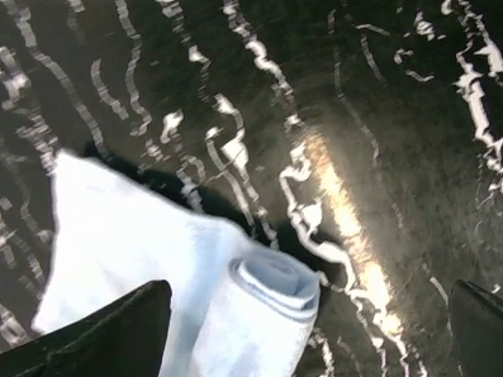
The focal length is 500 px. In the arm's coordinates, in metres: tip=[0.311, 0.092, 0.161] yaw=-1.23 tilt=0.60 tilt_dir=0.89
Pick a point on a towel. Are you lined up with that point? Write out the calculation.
Towel: at (246, 299)
Where the gripper would land if lowered vertically: (401, 172)
Offset right in the image ≈ -0.085 m
Offset up in the image ≈ -0.079 m
Image right, in the arm's axes = (cos(yaw), sin(yaw)) = (cos(-1.23), sin(-1.23)) = (0.334, -0.942)
Image up, in the arm's axes = (-sin(yaw), cos(yaw)) = (0.942, 0.334)
Move = offset right * image right + offset up * image up = -0.085 * (0.334, -0.942) + (-0.079) * (0.942, 0.334) = (-0.103, 0.054) m
Goal = tip + move = (0.311, 0.092) + (-0.103, 0.054) = (0.208, 0.146) m
Distance to move = sqrt((-0.103)^2 + 0.054^2) = 0.116 m
Lined up (within 0.02 m)? 0.116 >= 0.02, so no
